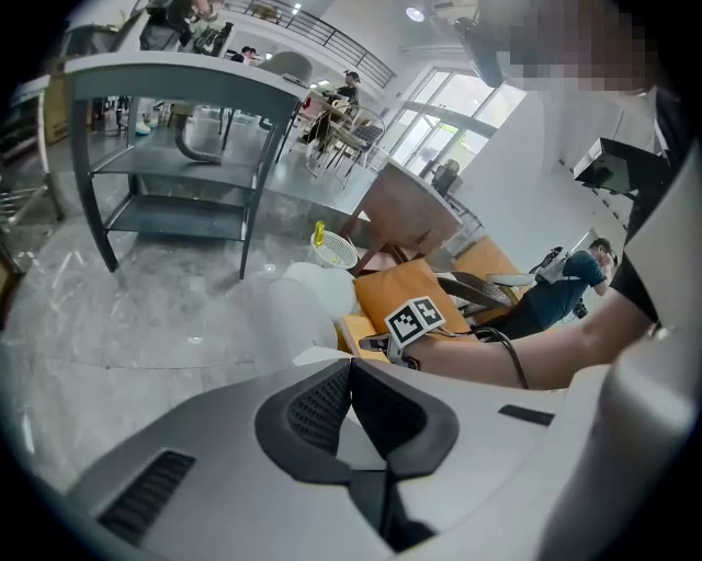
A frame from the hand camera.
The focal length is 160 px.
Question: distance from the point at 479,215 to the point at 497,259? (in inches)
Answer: Roughly 34 in.

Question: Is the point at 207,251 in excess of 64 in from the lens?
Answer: No.

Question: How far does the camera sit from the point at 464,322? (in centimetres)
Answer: Roughly 62 cm.

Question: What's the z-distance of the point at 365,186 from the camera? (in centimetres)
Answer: Roughly 223 cm.

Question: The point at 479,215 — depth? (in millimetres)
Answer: Roughly 2444 mm.

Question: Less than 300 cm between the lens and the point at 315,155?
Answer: Yes.

